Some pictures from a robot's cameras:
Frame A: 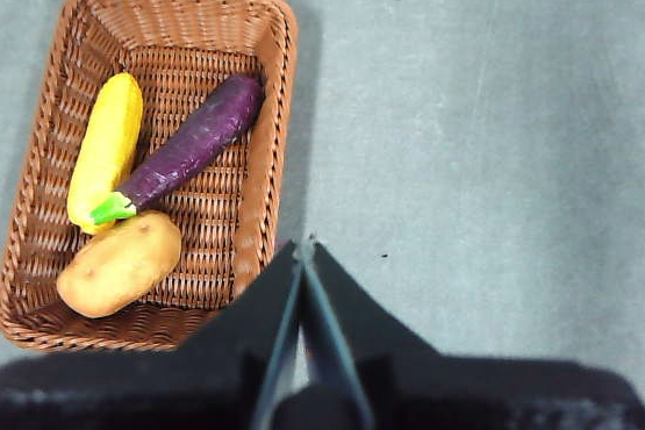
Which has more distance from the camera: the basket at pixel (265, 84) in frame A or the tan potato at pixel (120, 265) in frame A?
basket

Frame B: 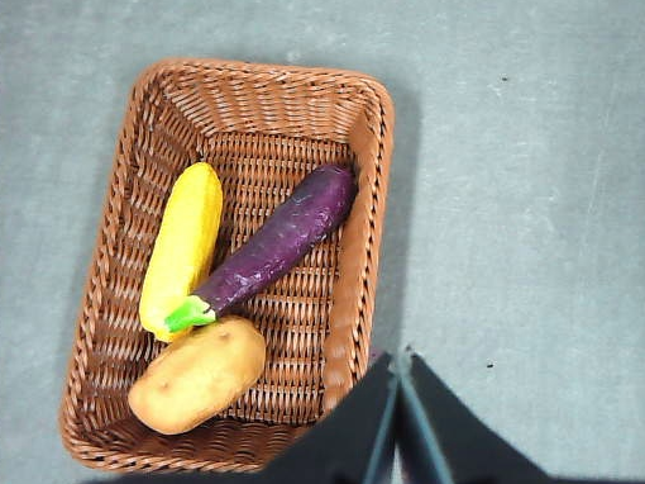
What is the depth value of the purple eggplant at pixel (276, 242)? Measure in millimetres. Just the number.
395

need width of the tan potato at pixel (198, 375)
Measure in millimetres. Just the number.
55

